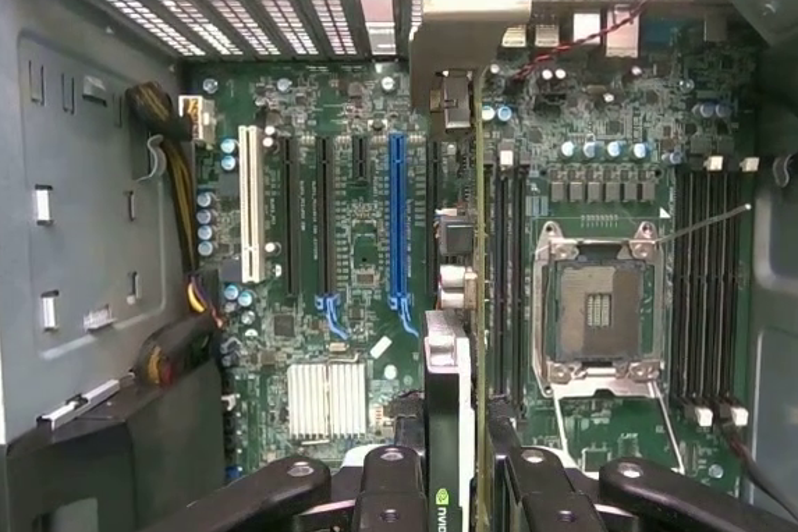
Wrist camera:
depth from camera for the CPU socket @ column 598, row 316
I need it in inches. 12.6 in
Can I get the width of the CPU socket @ column 598, row 316? I need it in inches. 3.0 in
What is the distance between the camera and the motherboard @ column 339, row 230? I need it in inches. 12.4 in
